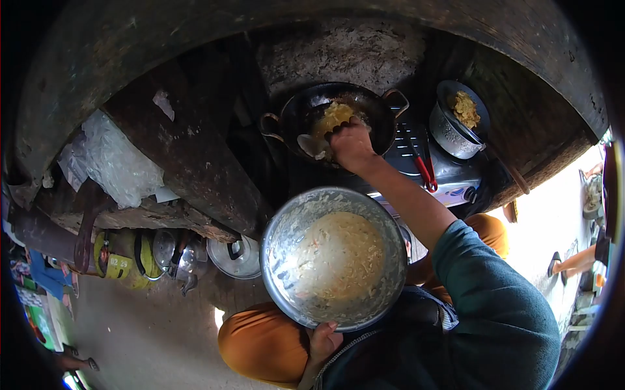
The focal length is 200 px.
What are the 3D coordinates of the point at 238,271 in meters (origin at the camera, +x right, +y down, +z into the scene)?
(-0.236, 0.256, 0.591)

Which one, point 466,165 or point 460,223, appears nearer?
point 460,223

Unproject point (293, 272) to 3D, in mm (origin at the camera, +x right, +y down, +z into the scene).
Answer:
(-31, 140, 335)

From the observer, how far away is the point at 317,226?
0.385 meters

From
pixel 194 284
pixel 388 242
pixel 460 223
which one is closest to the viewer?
pixel 460 223

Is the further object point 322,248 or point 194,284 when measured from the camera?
point 194,284

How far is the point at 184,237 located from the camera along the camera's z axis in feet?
1.564

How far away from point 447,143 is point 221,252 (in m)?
0.770

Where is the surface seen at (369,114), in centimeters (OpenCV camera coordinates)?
(16.6, -22.7, 52.9)

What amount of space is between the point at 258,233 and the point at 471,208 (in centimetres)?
63.9

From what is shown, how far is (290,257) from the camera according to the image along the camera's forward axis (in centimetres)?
34.7

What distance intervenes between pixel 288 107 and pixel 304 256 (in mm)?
361

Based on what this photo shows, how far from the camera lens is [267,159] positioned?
66.0cm

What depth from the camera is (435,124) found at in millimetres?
488

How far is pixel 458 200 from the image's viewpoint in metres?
0.516

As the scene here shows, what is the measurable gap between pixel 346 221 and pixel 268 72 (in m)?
0.500

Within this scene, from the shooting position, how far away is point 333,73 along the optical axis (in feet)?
1.955

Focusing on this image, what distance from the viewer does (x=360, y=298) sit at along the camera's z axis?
313 mm

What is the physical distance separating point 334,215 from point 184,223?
10.56 inches

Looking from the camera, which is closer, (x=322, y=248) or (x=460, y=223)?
(x=460, y=223)

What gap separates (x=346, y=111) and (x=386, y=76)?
0.276m

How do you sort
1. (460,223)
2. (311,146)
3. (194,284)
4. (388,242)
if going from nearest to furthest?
(460,223) → (388,242) → (311,146) → (194,284)

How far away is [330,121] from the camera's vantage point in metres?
0.529
